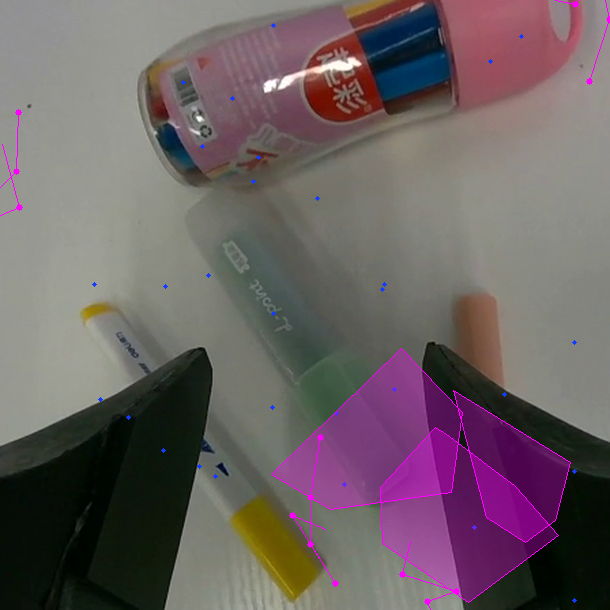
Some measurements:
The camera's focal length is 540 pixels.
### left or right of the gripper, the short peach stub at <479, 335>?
Right.

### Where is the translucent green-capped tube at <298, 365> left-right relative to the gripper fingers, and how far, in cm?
Left: 0.6 cm.

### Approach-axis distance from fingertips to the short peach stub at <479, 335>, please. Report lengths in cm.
~1.1 cm.

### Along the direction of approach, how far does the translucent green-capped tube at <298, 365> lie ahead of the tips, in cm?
~0.7 cm.

